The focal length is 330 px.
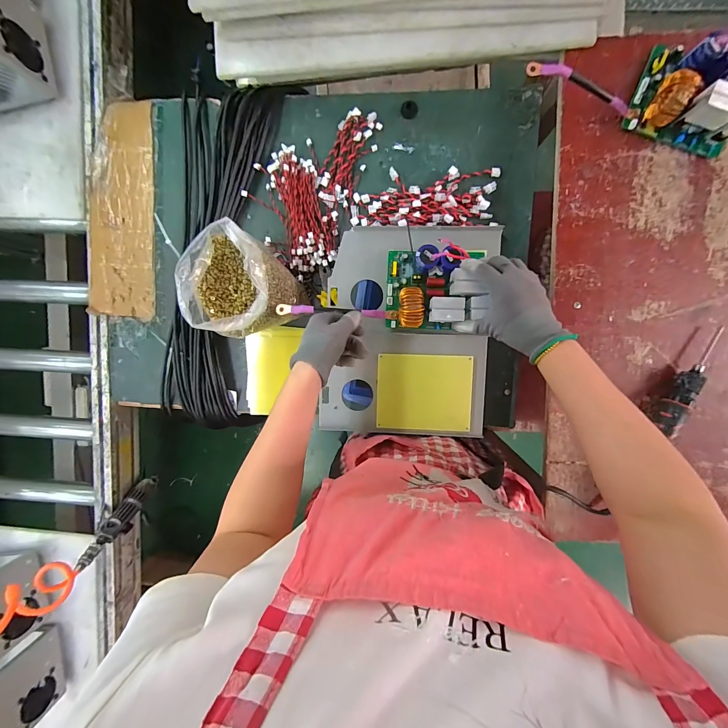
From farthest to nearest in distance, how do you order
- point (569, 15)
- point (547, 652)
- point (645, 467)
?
point (569, 15)
point (645, 467)
point (547, 652)

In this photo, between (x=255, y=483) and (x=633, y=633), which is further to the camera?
(x=255, y=483)

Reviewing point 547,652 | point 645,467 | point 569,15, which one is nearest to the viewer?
point 547,652

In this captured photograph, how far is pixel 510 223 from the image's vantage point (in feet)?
1.90

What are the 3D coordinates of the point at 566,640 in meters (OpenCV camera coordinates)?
(0.114, 0.156, 0.185)

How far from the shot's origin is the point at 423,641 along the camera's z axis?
18.2cm

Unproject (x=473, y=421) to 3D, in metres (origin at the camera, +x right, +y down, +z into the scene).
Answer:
(0.182, 0.096, 0.543)

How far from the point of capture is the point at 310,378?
40.1 centimetres

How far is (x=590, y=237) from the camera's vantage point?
0.52 m

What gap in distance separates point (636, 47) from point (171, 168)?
2.619 ft

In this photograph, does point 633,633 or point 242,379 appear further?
point 242,379

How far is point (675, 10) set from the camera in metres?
1.14

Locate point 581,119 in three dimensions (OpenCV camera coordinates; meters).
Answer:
(0.335, -0.376, 0.505)

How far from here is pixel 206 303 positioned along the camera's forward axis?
1.783 feet

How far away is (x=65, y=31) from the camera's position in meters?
0.62

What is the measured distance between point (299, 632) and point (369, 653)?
0.134 feet

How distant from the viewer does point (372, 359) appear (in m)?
0.54

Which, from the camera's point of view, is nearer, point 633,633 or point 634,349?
point 633,633

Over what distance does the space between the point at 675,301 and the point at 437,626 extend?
2.018 ft

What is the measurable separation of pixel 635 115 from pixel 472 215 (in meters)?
0.26

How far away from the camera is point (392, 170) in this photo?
1.944 feet

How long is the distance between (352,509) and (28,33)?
972 mm

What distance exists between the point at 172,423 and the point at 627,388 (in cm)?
151.6
